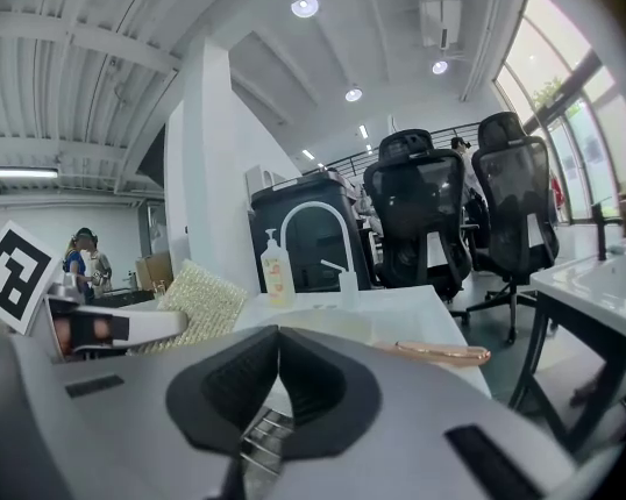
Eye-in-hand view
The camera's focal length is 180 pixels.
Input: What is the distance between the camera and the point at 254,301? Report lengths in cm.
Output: 74.1
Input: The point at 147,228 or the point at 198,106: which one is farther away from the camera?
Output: point at 147,228
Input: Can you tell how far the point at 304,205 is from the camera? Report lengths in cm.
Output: 53.4
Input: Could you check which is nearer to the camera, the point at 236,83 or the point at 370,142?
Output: point at 236,83
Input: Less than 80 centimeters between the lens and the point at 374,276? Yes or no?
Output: No.
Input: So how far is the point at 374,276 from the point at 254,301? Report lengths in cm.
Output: 76.0
